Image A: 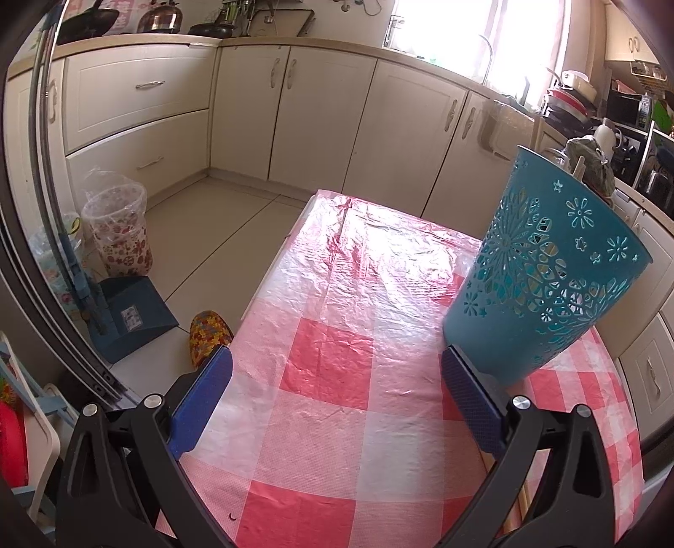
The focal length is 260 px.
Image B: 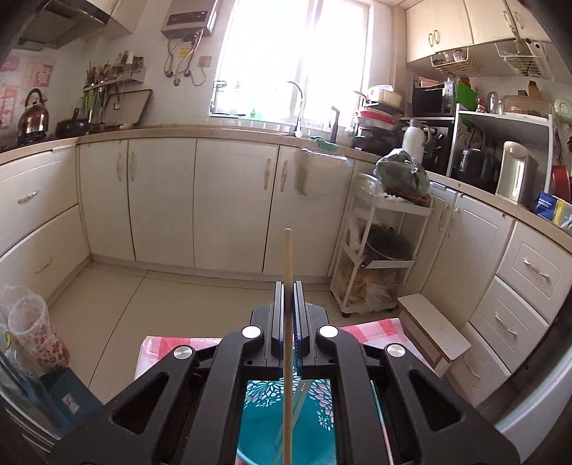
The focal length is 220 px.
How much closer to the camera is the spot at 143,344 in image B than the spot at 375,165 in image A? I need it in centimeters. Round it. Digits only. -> 73
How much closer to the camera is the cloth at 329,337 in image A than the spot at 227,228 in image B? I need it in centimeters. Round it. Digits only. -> 87
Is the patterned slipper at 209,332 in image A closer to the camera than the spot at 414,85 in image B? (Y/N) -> Y.
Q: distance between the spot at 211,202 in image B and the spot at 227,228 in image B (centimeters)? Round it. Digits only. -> 15
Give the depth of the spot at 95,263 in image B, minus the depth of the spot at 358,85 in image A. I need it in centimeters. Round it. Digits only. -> 18
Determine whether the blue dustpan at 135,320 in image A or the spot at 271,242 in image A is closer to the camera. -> blue dustpan at 135,320 in image A
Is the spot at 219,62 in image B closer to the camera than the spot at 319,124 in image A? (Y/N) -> N.
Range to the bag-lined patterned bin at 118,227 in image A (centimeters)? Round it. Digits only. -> 51
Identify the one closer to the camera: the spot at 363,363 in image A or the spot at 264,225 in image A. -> spot at 363,363 in image A
